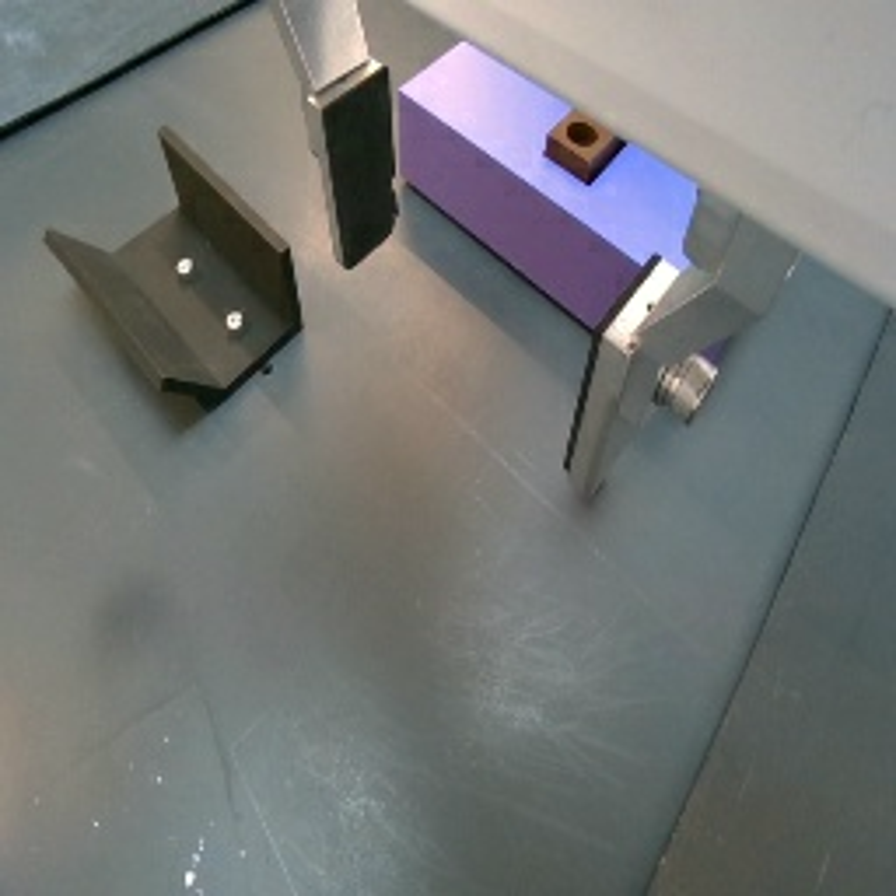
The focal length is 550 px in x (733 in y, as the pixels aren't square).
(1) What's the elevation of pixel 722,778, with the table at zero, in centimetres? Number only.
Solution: 1.6
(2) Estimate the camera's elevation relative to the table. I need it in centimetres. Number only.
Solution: 25.2
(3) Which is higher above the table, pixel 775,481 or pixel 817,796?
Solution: pixel 817,796
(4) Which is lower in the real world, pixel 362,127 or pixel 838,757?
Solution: pixel 838,757
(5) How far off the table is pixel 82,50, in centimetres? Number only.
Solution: 1.7
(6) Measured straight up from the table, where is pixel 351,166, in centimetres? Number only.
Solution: 15.2
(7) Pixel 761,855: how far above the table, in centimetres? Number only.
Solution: 3.2
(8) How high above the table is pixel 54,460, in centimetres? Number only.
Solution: 0.0
